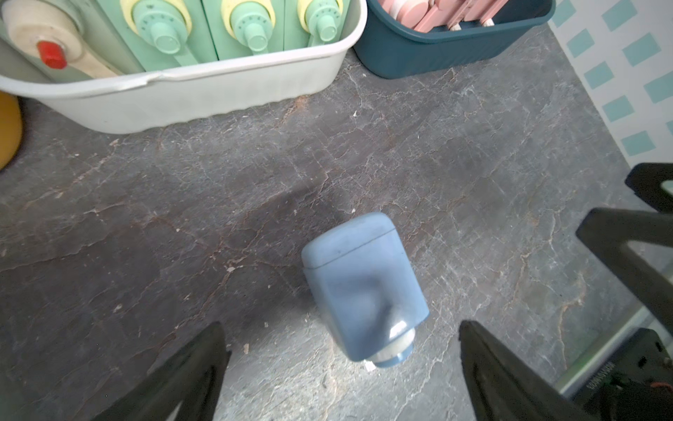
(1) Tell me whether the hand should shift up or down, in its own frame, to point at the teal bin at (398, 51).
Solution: In the tool frame, the vertical direction toward the teal bin at (398, 51) is up.
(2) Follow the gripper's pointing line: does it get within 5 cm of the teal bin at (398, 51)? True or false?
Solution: False
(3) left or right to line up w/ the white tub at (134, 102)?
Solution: Hmm, left.
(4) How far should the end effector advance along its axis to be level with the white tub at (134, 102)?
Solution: 9.4 cm ahead.
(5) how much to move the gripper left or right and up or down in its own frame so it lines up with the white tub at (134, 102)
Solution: Move 12.7 cm to the left and 7.5 cm up.
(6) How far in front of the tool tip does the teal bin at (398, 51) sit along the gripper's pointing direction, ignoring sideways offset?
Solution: 18.4 cm from the fingertips.
